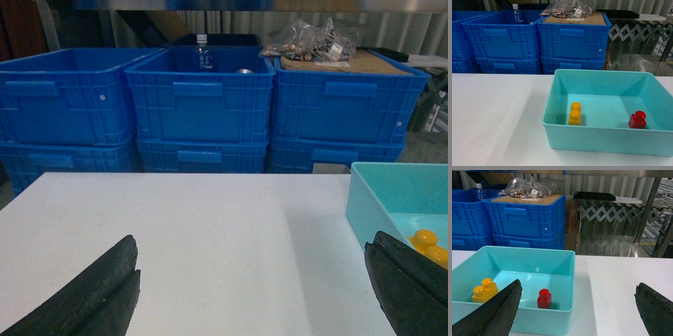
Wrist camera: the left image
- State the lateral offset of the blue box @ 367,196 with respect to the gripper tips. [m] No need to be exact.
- right: 0.19 meters
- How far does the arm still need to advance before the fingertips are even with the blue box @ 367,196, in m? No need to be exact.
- 0.26 meters
